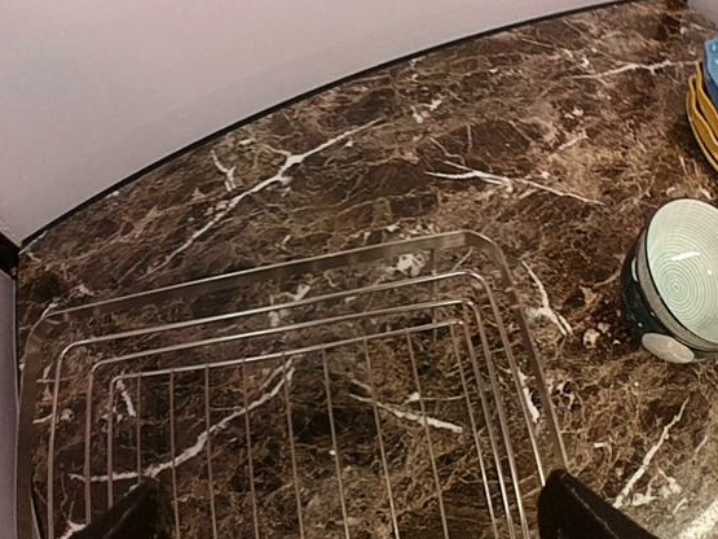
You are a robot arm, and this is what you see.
Q1. Work out whether the spot at 431,47 or the spot at 608,145 is the more distant one.
A1. spot at 431,47

Q2. How far away does the spot at 32,92 sit from the point where this was shot? (Unit: centimetres) Leave out the unit.
A2. 34.4

Q3. The spot at 639,170 or the spot at 246,126, farther from camera?
A3. spot at 246,126

Q4. Could you estimate how far the spot at 185,113 is from the camera? (Unit: centimetres) Leave out the unit.
A4. 45.8

Q5. What's the distance to the spot at 359,165 from the camera position? (Unit: centimetres) Leave out the unit.
A5. 41.8

